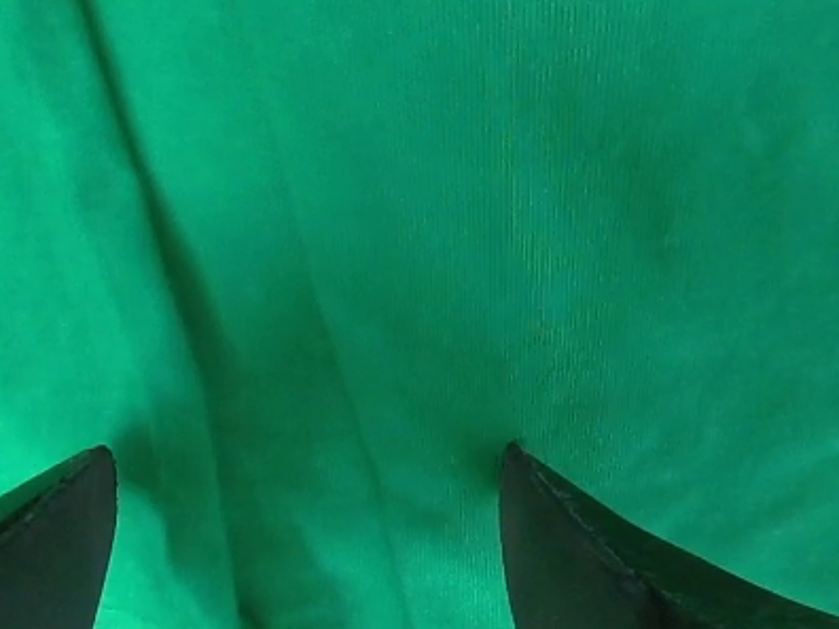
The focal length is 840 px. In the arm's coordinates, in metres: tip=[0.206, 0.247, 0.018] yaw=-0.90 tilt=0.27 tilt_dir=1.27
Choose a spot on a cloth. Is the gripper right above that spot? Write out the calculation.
Cloth: at (299, 185)
Spot straight below the gripper: (308, 450)
Error right in the image ≈ 0.000 m
Error up in the image ≈ 0.051 m
Image right, in the arm's axes = (cos(yaw), sin(yaw)) = (cos(-0.90), sin(-0.90)) = (0.622, -0.783)
Image up, in the arm's axes = (-sin(yaw), cos(yaw)) = (0.783, 0.622)
Move = error right × image right + error up × image up = 0.000 × (0.622, -0.783) + 0.051 × (0.783, 0.622) = (0.040, 0.032) m
Target = tip + move = (0.206, 0.247) + (0.040, 0.032) = (0.246, 0.279) m
Length of the move = √(0.040² + 0.032²) = 0.051 m
Lined up (within 0.02 m)? 0.051 ≥ 0.02, so no
